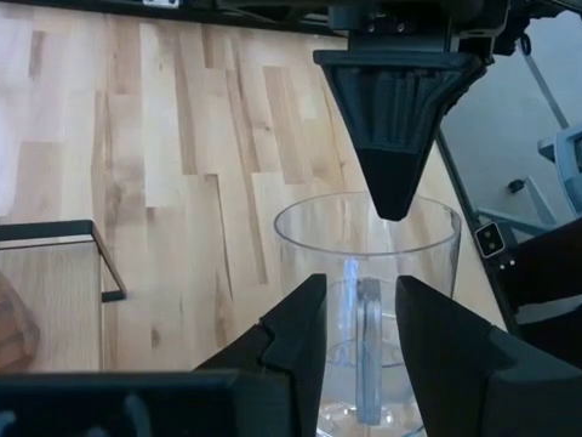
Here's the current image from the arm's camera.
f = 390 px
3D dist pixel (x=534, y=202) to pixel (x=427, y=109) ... 180 cm
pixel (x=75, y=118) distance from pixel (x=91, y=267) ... 30 cm
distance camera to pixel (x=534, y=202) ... 163 cm
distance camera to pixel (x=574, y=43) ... 237 cm
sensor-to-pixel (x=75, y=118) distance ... 52 cm
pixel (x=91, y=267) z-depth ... 30 cm
